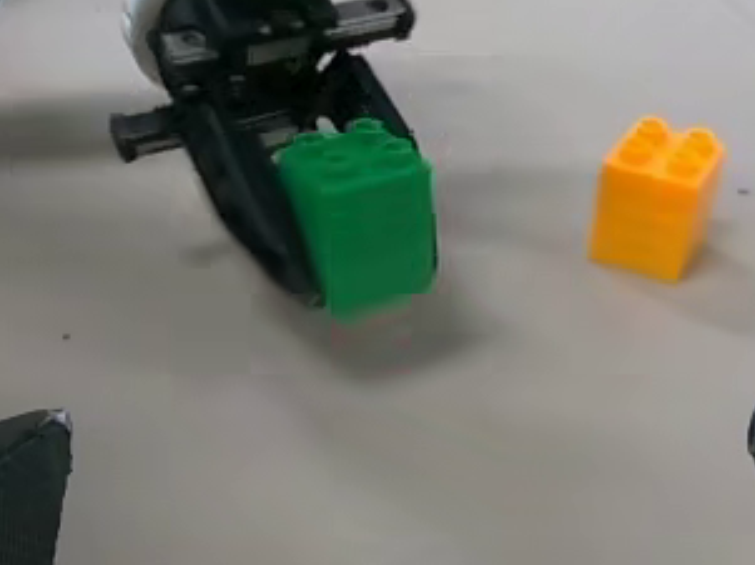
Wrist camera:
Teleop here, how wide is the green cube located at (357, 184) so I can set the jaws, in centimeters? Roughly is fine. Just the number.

4

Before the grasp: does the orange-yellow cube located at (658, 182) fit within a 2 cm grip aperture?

nope

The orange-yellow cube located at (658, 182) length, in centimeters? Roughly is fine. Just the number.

5

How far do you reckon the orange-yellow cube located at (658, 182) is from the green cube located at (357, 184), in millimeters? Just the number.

99

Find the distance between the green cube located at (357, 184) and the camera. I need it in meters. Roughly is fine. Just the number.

0.27

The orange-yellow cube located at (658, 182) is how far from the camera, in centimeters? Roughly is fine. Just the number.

30

